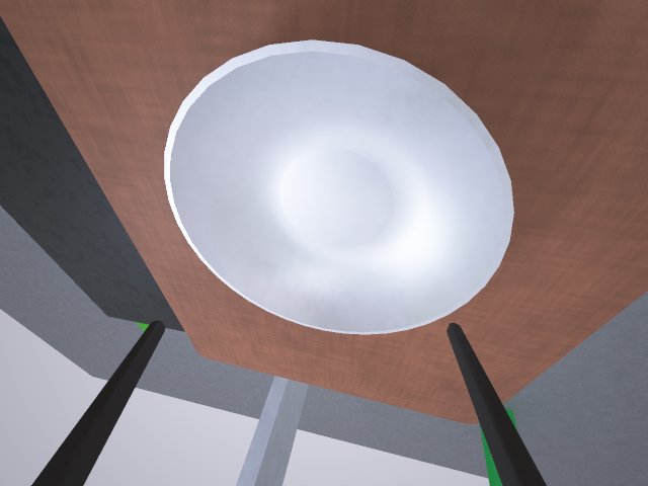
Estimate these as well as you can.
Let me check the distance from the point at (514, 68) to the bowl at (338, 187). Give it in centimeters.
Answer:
9.5 centimeters
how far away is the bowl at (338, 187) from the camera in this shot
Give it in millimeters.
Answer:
165 millimeters
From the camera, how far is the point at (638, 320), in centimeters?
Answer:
135.2 centimeters
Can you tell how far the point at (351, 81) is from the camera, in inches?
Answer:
4.3 inches
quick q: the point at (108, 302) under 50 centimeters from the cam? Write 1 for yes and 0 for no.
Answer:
1
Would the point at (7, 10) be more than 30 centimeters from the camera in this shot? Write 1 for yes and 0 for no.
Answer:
0
